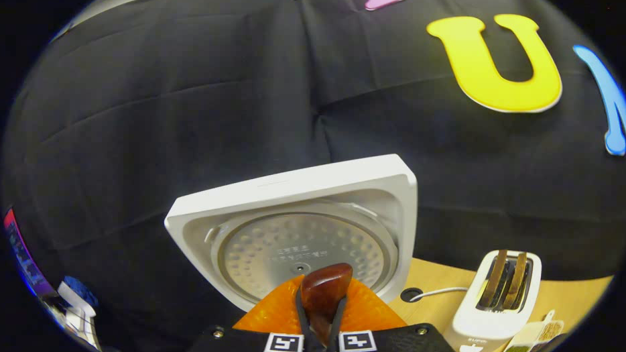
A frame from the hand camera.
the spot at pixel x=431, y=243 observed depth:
58cm
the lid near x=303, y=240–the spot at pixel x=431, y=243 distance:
58cm
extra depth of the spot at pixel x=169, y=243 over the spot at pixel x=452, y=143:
22cm
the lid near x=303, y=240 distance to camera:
18cm
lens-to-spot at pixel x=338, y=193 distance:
16cm
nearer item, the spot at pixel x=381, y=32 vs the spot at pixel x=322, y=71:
The spot at pixel x=381, y=32
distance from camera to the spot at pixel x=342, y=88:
61cm
